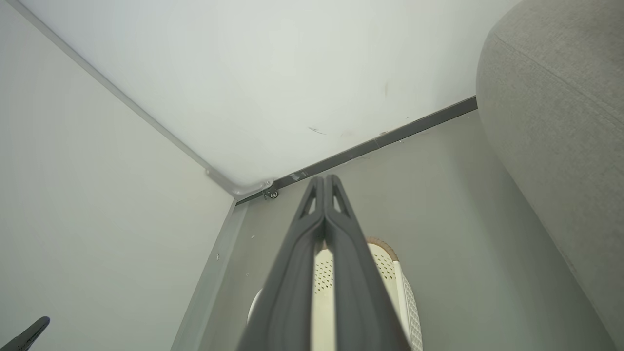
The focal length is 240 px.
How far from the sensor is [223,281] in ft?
2.920

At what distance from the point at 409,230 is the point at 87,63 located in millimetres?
1115

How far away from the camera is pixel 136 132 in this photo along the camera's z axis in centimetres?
81.7

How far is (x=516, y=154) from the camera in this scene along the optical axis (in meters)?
0.351

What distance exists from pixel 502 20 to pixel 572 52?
17.3cm

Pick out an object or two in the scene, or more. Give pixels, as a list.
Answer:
- basket (389, 273)

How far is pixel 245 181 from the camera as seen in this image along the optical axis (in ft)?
3.555

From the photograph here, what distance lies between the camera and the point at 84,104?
71.1 cm

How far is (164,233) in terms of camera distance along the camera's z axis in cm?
77.8

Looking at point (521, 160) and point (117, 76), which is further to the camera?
point (117, 76)

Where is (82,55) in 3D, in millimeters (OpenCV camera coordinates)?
(-738, -383, 736)

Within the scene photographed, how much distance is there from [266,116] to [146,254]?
57.2 centimetres

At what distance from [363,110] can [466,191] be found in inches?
14.94

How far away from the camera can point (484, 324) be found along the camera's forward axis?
1.347 feet

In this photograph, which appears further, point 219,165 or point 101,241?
point 219,165

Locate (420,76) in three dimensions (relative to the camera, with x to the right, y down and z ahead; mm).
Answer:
(313, -280, 683)

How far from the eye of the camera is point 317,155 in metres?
0.935
